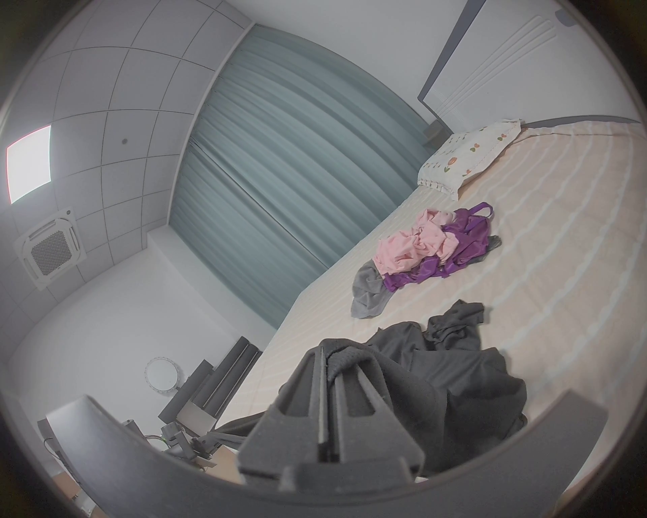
From the look of it, the spot at <179, 222> is 2.39m from the camera.
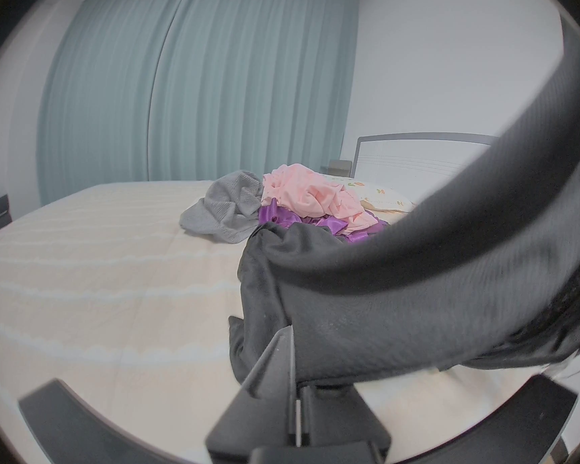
From the look of it, the spot at <197, 221> is 0.29m from the camera.
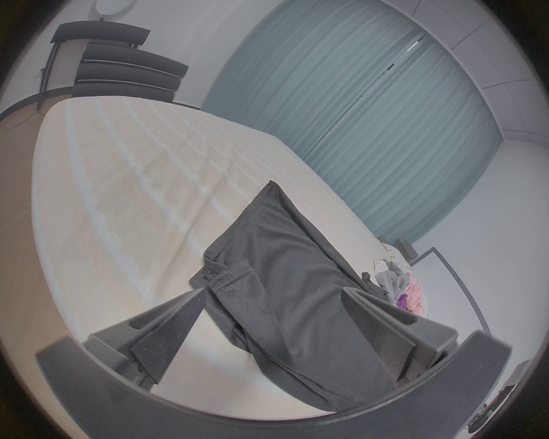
From the look of it, the spot at <214, 190> is 0.24m from the camera.
